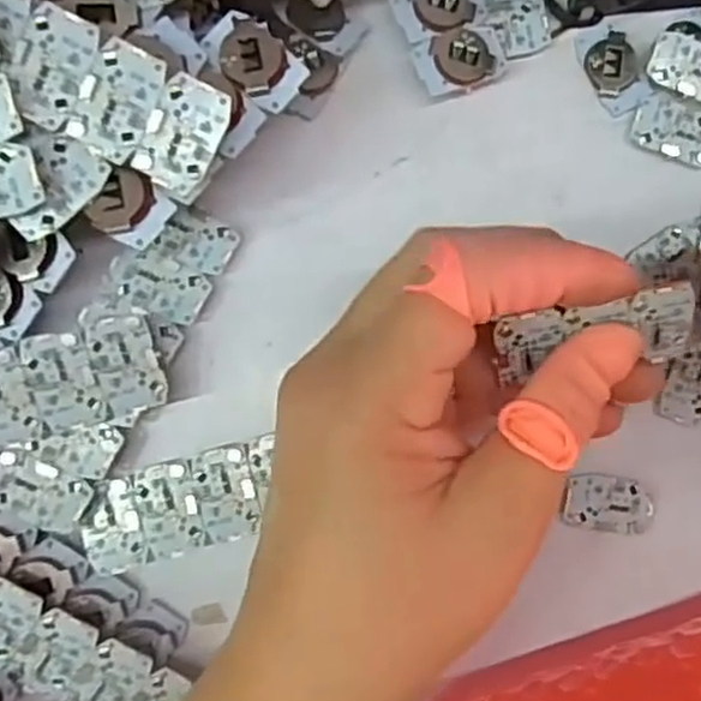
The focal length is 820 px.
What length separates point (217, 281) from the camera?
0.916 ft

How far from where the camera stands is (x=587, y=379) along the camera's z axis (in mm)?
199

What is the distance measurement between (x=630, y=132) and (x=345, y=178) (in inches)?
3.85

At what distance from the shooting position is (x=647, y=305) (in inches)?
8.05

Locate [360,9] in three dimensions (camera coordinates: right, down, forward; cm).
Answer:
(0.6, -11.3, 27.6)

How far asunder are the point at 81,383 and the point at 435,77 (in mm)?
144

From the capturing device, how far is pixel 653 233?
0.872 feet

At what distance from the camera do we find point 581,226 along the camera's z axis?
270mm

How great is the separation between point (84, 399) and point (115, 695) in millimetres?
92

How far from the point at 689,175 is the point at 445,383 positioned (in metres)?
0.136

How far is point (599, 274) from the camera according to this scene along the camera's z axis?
0.633 ft

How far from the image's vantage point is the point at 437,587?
0.618 feet

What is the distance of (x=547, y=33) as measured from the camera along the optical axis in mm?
268

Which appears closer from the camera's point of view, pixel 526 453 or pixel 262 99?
pixel 526 453

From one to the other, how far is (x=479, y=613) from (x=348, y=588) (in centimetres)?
3.2

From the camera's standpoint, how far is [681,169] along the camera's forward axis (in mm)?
263

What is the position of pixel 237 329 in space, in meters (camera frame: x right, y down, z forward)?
(-0.034, -0.007, 0.283)

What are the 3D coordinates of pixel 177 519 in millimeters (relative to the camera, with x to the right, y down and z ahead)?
(-51, 53, 278)

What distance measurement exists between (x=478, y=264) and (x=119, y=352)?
0.426 feet
